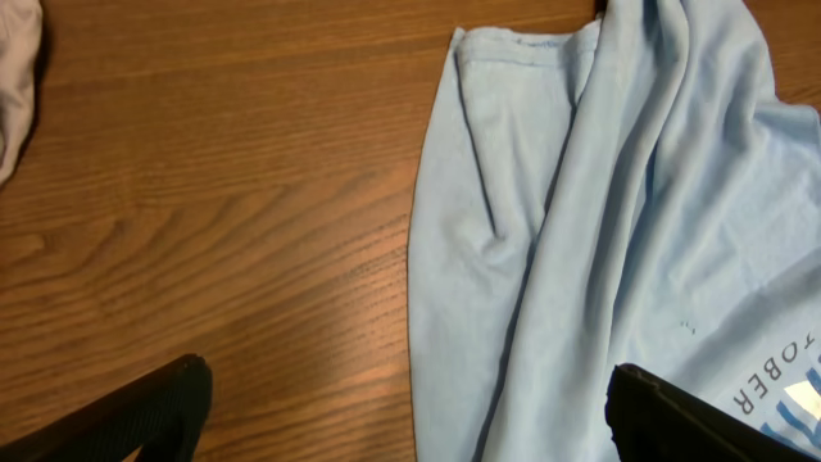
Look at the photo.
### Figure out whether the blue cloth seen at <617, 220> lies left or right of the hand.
right

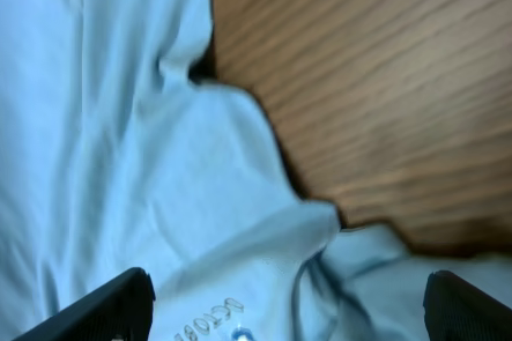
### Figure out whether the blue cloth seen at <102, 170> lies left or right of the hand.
left

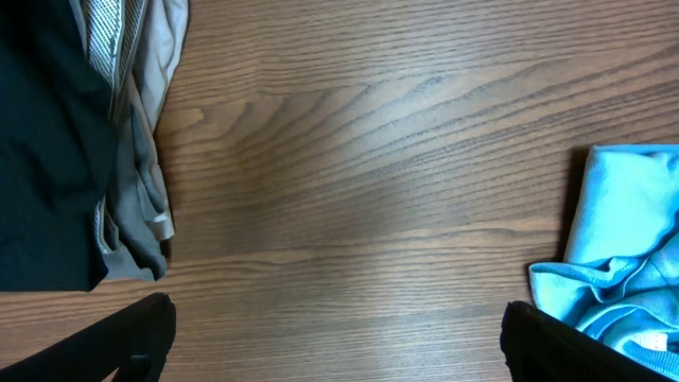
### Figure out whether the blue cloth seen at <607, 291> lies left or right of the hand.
right

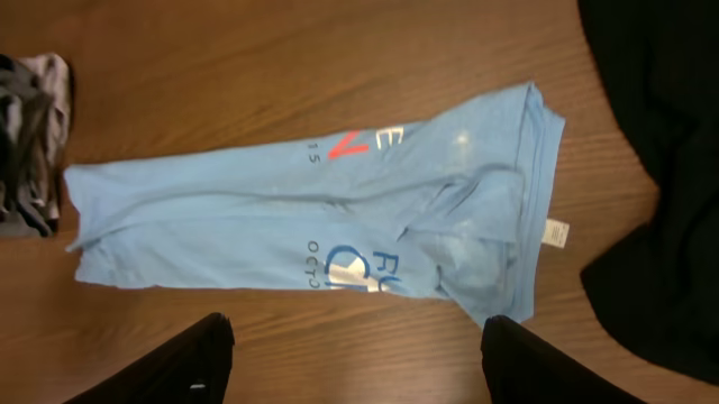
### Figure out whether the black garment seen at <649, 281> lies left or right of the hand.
right

